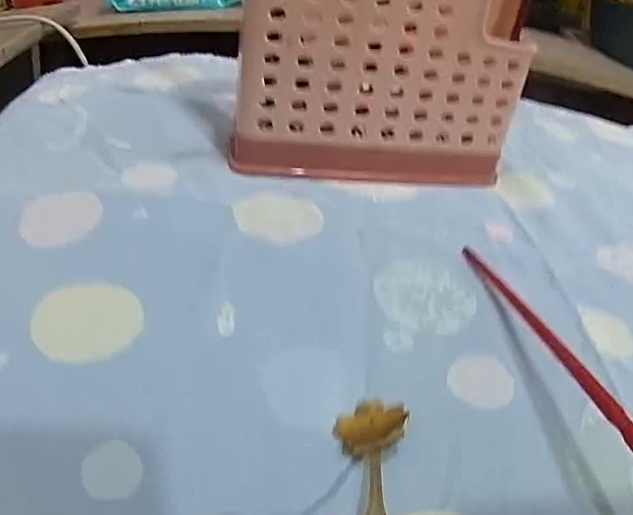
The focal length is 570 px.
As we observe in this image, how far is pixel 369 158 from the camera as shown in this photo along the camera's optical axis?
360 millimetres

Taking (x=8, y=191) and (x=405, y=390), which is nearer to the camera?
(x=405, y=390)

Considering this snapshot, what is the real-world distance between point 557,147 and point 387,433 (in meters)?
0.36

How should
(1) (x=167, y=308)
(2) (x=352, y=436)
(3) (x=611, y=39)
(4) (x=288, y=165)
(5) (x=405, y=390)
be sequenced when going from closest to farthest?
(2) (x=352, y=436)
(5) (x=405, y=390)
(1) (x=167, y=308)
(4) (x=288, y=165)
(3) (x=611, y=39)

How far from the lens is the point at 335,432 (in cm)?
20.4

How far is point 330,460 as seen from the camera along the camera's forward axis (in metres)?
0.19

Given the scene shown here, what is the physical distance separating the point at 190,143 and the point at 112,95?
124 mm

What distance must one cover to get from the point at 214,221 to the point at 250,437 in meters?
0.14

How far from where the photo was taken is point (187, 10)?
67.4cm

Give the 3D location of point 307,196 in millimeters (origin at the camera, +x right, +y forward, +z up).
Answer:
(-5, 334, 36)

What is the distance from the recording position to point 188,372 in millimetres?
221

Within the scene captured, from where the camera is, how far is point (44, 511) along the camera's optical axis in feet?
0.54

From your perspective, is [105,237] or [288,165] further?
[288,165]

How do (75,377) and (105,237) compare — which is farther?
(105,237)

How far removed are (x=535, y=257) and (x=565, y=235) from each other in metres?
0.04

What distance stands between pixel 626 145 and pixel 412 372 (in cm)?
44.0

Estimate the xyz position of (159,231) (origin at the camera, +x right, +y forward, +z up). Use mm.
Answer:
(-83, 293, 16)

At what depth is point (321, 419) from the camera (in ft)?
0.69

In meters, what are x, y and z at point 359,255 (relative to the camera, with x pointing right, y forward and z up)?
(0.022, 0.293, 0.001)

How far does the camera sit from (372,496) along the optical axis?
18.4cm

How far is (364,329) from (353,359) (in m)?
0.02

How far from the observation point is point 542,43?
75.3cm

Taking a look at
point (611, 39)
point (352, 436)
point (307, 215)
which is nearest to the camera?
point (352, 436)
